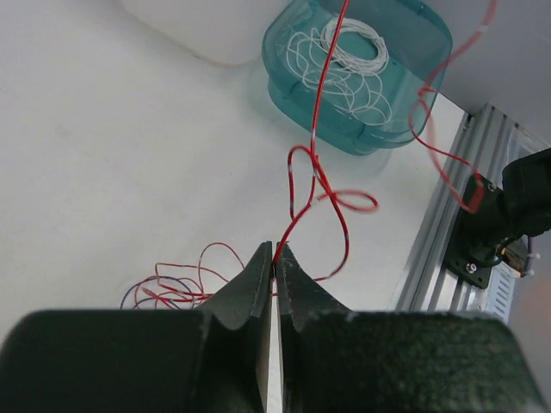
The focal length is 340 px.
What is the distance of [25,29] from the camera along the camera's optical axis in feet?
1.41

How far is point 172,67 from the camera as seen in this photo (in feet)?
1.56

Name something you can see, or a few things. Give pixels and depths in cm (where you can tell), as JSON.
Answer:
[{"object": "tray", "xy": [430, 52], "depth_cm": 61.1}, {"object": "red cable", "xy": [314, 129]}]

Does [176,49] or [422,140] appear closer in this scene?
[176,49]

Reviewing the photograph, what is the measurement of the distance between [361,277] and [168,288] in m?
0.23

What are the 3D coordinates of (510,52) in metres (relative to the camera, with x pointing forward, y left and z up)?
(0.601, -0.418, 0.288)

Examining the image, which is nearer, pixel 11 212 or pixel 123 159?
pixel 11 212

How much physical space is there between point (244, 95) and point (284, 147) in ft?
0.33

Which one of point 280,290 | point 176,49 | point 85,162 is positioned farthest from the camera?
point 176,49

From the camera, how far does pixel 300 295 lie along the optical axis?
0.09 m

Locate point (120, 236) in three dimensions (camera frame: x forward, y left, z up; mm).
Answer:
(361, 168, -26)

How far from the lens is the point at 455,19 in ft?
1.99

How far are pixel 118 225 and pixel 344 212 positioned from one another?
282 millimetres

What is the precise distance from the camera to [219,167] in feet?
1.42

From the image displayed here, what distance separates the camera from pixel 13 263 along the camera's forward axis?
32.0cm

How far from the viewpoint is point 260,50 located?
49.9 centimetres

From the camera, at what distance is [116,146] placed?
0.40m

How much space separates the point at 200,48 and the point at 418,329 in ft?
1.74
